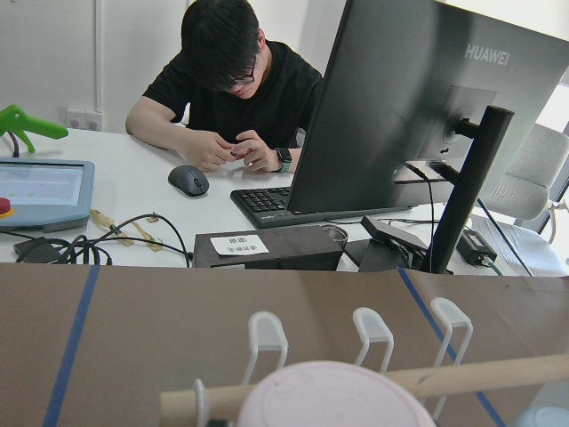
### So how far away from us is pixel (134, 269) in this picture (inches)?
That's 18.9 inches.

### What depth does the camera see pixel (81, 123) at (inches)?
Looks like 85.4 inches.

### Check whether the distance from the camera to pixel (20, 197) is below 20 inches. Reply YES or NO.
NO.

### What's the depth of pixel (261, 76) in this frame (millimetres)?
Close to 1112 millimetres.

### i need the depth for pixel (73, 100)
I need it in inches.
Close to 83.9 inches.

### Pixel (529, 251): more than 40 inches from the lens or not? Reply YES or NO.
YES.

